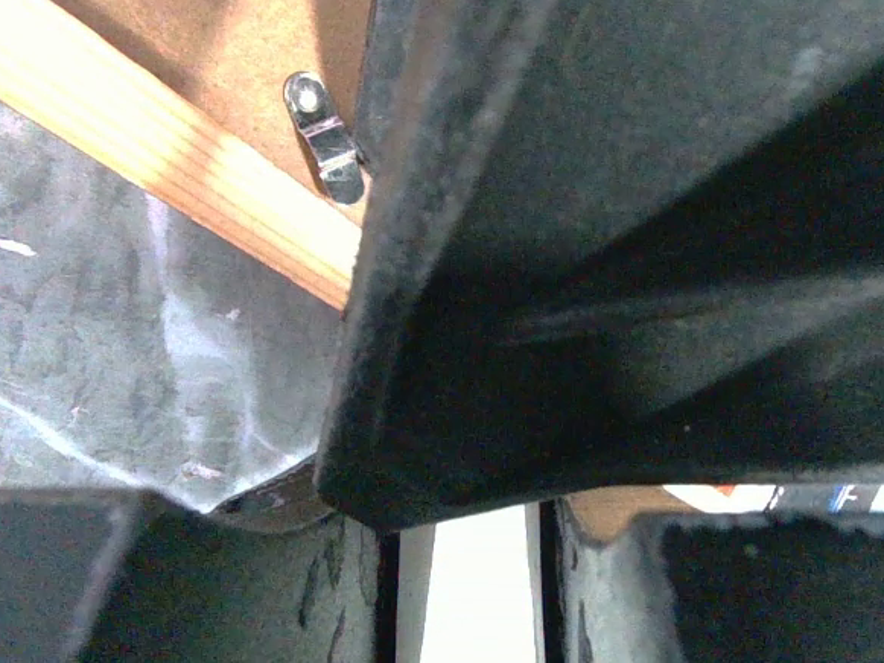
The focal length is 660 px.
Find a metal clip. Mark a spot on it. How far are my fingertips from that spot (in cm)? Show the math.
Where the fingertips would meet: pixel (481, 379), depth ≈ 14.9 cm
Metal clip: pixel (309, 107), depth ≈ 11.4 cm
Forward = object depth − fingertip depth = 11.4 − 14.9 = -3.5 cm
Right of the fingertips ≈ -2.8 cm
Down from the fingertips ≈ -5.1 cm
Total distance = √(forward² + right² + down²) = √((-3.5)² + (-2.8)² + (-5.1)²) = 6.8 cm
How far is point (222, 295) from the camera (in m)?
0.122
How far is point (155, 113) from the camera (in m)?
0.092
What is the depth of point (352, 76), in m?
0.117
